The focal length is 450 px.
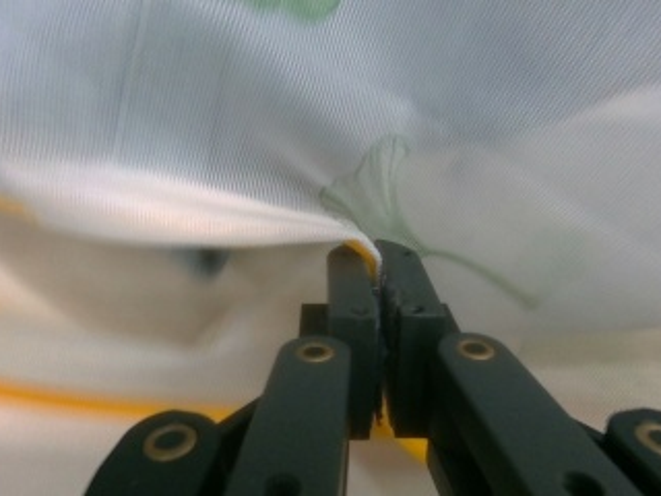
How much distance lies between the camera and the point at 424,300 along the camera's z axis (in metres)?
0.08

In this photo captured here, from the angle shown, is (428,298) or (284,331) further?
(284,331)

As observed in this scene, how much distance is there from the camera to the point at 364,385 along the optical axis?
0.256ft

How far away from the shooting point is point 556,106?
0.451 feet

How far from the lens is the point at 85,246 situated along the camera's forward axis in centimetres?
13.1

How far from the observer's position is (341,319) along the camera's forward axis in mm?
77

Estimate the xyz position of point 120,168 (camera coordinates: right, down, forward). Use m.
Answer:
(-0.059, -0.022, 0.125)

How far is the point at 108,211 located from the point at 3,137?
3.3 centimetres

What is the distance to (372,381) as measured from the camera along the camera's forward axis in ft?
0.26

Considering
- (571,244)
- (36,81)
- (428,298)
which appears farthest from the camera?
(571,244)

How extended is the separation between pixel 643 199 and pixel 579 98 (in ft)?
0.12

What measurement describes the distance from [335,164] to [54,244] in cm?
8.5

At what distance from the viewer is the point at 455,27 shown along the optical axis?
0.13 metres

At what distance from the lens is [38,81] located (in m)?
0.12

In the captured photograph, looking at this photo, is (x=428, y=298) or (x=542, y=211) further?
(x=542, y=211)

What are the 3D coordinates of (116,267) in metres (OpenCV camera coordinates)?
(-0.064, 0.006, 0.134)

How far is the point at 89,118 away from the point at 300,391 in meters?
0.10

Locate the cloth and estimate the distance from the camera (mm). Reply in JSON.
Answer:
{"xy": [467, 125], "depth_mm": 140}
